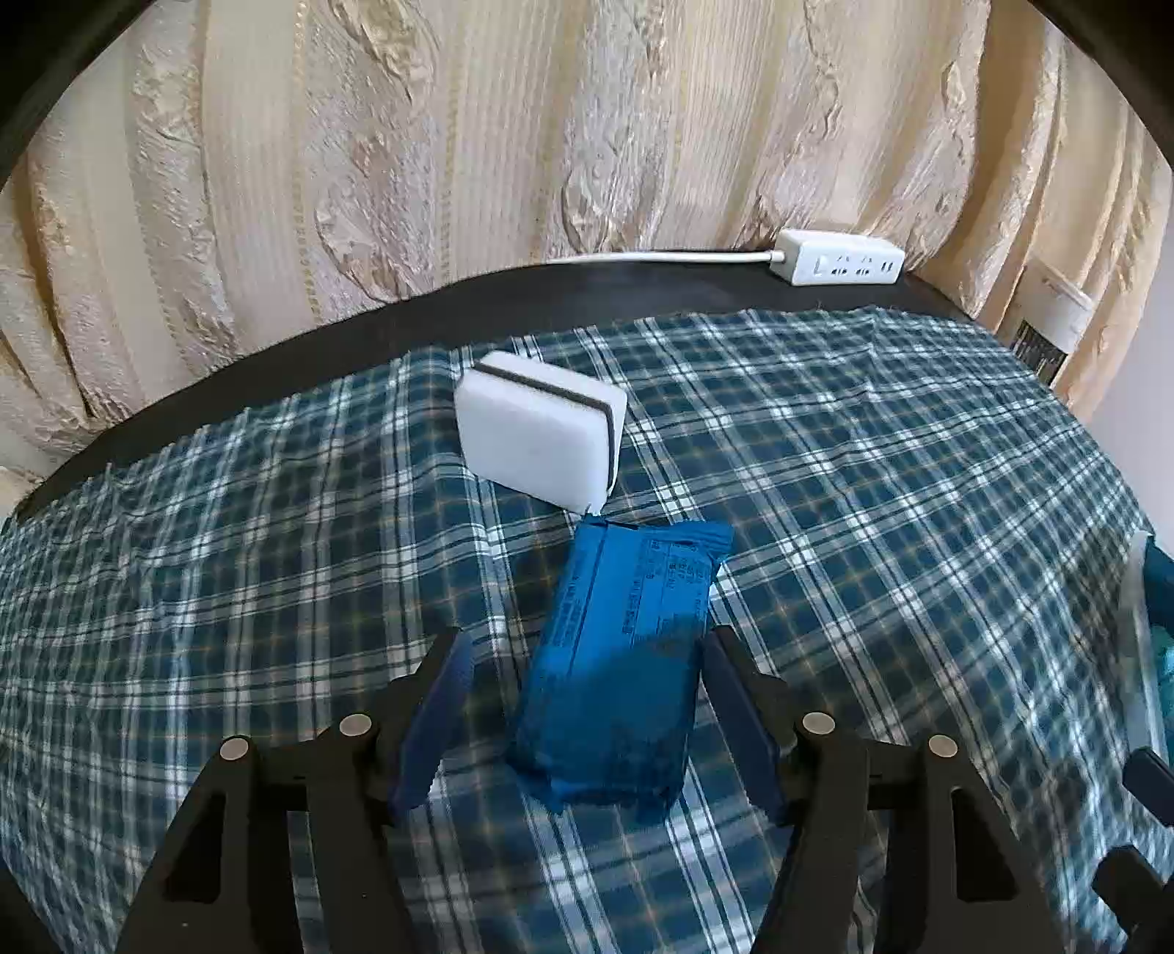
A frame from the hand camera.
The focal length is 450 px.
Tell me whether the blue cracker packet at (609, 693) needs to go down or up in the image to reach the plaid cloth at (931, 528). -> up
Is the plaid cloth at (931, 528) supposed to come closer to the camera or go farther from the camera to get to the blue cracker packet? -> closer
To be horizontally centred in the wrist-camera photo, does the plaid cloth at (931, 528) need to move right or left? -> left
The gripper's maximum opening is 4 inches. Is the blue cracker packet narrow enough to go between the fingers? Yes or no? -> yes
